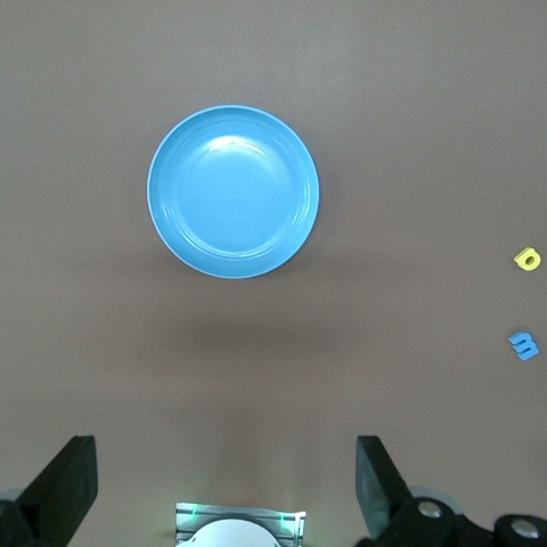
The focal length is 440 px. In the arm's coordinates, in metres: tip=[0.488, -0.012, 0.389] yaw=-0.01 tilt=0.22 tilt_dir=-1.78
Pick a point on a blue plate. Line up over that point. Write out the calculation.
Blue plate: pixel (233, 177)
Going straight down, the gripper lands at: (260, 232)
Offset right in the image ~ -0.031 m
Offset up in the image ~ 0.067 m
Image right, in the arm's axes = (cos(yaw), sin(yaw)) = (cos(-0.01), sin(-0.01)) = (1.000, -0.010)
Image up, in the arm's axes = (-sin(yaw), cos(yaw)) = (0.010, 1.000)
Move = offset right * image right + offset up * image up = -0.031 * (1.000, -0.010) + 0.067 * (0.010, 1.000) = (-0.030, 0.067) m
Goal = tip + move = (0.488, -0.012) + (-0.030, 0.067) = (0.458, 0.055) m
Length of the move = sqrt((-0.030)**2 + 0.067**2) = 0.073 m
Lined up before moving (within 0.02 m)? 0.073 >= 0.02, so no
